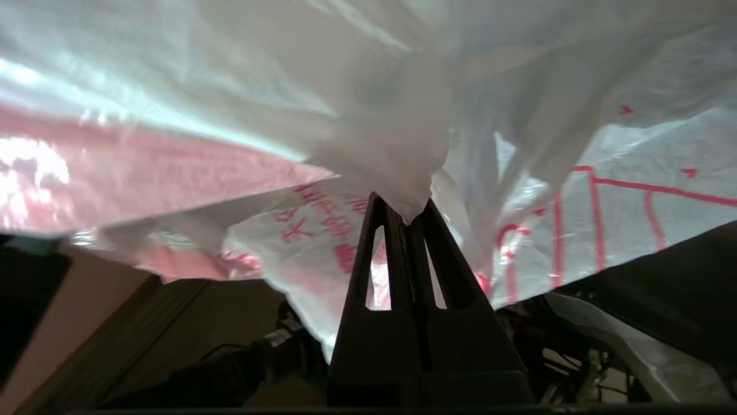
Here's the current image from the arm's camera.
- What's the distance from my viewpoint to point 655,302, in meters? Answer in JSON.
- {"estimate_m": 0.403}
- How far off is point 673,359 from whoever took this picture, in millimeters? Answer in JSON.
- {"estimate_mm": 391}
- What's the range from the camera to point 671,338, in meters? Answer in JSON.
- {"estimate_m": 0.386}
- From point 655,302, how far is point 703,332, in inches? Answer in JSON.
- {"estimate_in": 2.1}
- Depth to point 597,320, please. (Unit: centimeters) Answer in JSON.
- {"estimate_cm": 41.5}
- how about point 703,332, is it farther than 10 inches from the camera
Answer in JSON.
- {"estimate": true}
